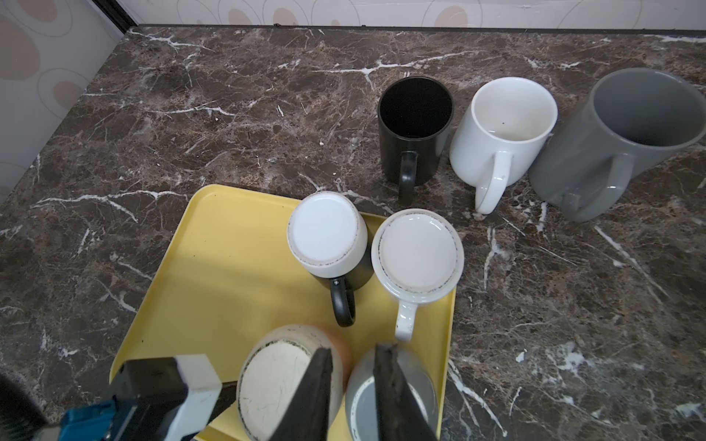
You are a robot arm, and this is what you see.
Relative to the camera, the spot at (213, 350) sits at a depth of 29.9 centimetres.
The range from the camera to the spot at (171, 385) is 14.2 centimetres.
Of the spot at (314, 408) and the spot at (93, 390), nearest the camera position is the spot at (314, 408).
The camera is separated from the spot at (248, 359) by 20.0 centimetres.
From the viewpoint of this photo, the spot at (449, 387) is 25.3 centimetres away.
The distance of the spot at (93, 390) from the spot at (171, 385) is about 29.7 centimetres.
